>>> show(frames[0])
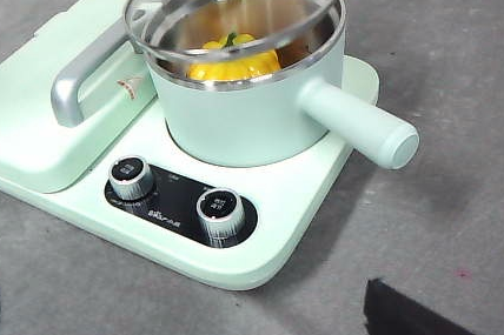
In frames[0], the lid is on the left.
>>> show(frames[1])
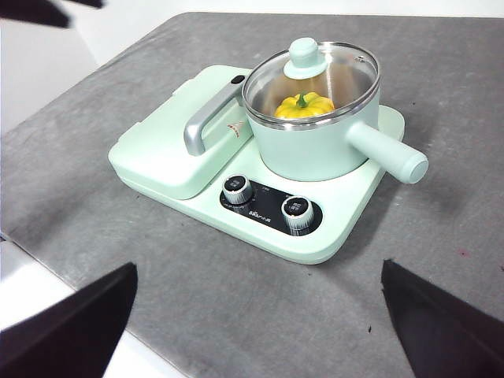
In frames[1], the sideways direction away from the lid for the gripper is left.
